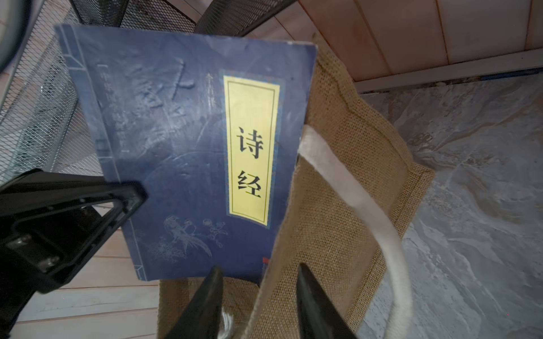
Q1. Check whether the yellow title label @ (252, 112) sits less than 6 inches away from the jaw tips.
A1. Yes

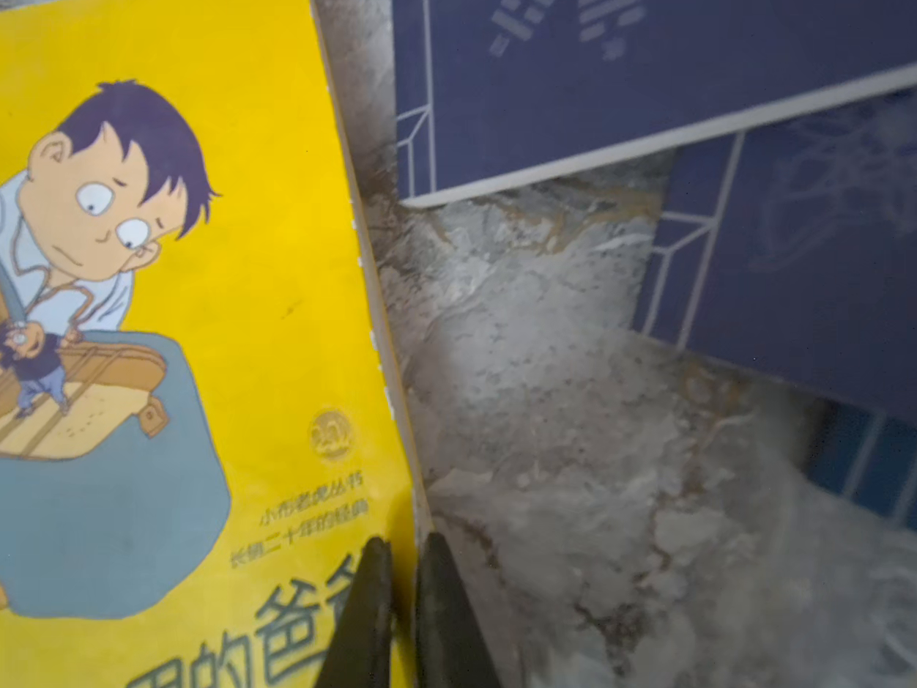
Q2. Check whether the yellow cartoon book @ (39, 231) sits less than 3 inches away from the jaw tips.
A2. No

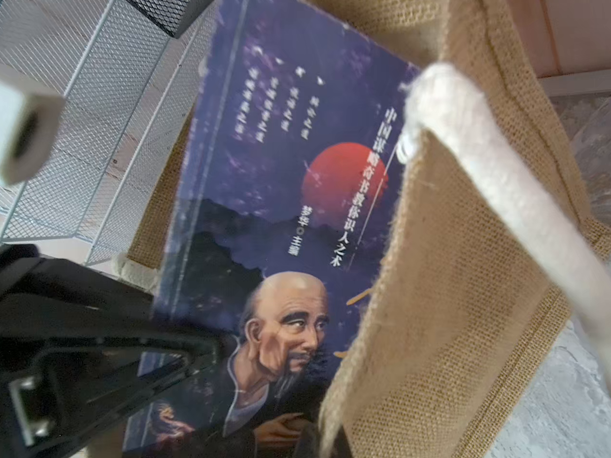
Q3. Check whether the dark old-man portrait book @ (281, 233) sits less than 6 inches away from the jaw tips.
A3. Yes

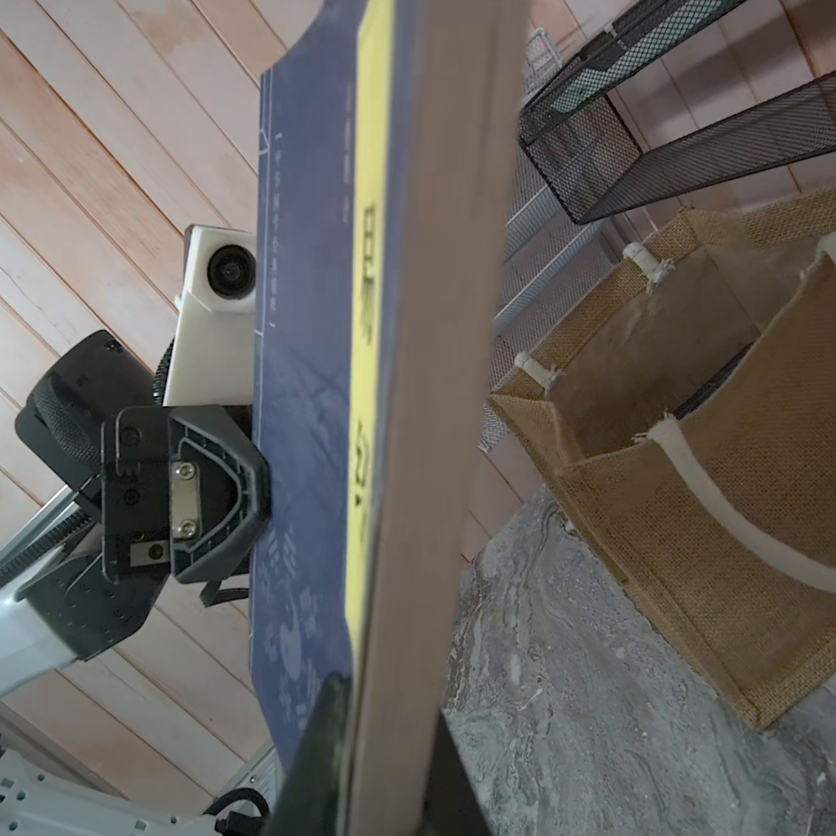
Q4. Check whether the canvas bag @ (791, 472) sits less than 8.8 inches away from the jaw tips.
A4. No

